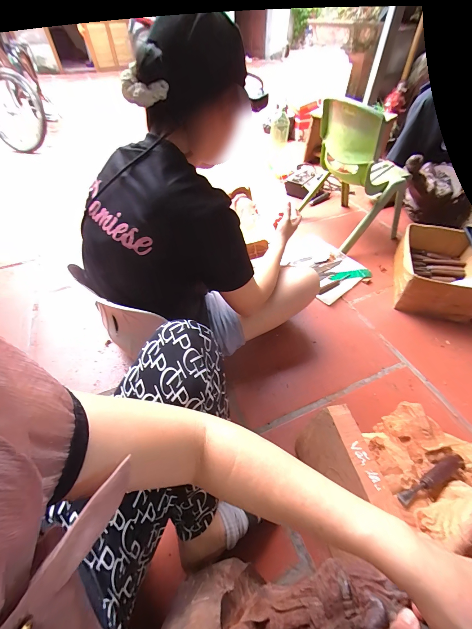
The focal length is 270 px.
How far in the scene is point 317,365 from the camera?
791 millimetres

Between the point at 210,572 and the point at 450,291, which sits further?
the point at 450,291

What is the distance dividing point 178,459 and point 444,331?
0.96 metres

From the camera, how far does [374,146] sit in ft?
2.89

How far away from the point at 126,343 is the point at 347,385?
60.3 cm

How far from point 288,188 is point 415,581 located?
1.55 meters

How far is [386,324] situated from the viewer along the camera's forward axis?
90.0 cm

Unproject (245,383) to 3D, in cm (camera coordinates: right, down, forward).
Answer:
(2.7, 19.2, 75.1)

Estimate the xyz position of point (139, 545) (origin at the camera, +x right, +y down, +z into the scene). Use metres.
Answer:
(-0.126, 0.304, 0.352)

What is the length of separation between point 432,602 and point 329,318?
76.0 centimetres

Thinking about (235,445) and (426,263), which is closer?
(235,445)

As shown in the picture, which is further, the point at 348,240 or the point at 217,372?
the point at 348,240

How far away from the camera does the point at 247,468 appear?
0.825ft

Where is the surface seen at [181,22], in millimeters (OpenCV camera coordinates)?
(-71, -383, 351)

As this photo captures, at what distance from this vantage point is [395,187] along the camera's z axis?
40.22 inches

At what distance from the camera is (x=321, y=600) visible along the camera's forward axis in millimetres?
321

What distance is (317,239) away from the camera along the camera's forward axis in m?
1.18

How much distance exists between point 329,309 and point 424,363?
31.6cm

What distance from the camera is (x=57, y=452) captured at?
16.2 centimetres

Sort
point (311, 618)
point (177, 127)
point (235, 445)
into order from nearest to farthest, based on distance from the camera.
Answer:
point (235, 445)
point (311, 618)
point (177, 127)

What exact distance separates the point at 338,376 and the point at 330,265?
0.51 meters

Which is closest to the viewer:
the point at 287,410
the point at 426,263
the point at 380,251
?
the point at 287,410

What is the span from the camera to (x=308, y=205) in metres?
1.39
